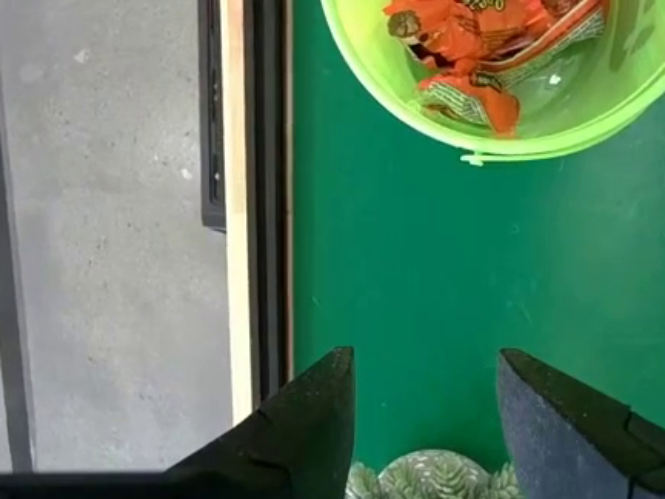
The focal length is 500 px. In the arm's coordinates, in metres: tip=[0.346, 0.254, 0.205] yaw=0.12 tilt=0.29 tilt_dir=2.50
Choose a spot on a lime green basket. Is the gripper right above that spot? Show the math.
Lime green basket: at (658, 36)
Spot straight below the gripper: (472, 264)
Offset right in the picture: about 0.078 m
Offset up in the picture: about 0.106 m
Picture right, in the arm's axes = (cos(yaw), sin(yaw)) = (cos(0.12), sin(0.12)) = (0.993, 0.120)
Picture up, in the arm's axes = (-sin(yaw), cos(yaw)) = (-0.120, 0.993)
Move = offset right * picture right + offset up * picture up = 0.078 * (0.993, 0.120) + 0.106 * (-0.120, 0.993) = (0.065, 0.115) m
New position = tip + move = (0.346, 0.254) + (0.065, 0.115) = (0.411, 0.369) m
Length of the move = sqrt(0.065^2 + 0.115^2) = 0.132 m
Lined up (within 0.02 m)? 0.132 >= 0.02, so no
